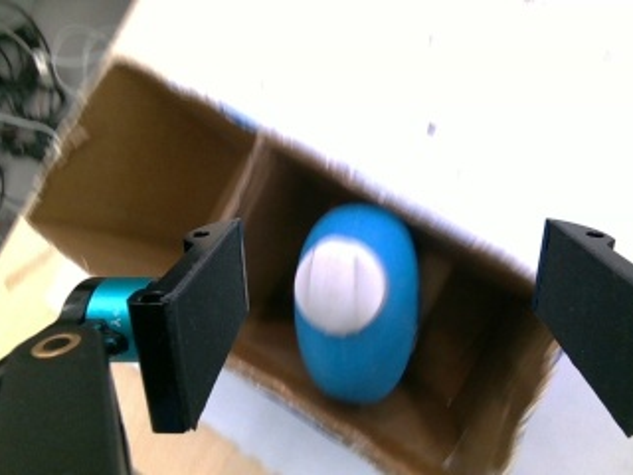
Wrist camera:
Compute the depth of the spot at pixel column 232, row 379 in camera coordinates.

About 36.0 cm

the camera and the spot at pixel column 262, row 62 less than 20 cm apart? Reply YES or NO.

NO

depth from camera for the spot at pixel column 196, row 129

About 31.1 cm

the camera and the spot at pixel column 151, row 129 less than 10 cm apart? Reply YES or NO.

NO

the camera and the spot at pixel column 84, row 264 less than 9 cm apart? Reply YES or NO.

NO

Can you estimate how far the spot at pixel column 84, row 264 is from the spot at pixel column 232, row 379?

About 18.0 cm

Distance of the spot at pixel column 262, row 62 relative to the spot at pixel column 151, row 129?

About 15.3 cm

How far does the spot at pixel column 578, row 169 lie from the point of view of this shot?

About 30.7 cm

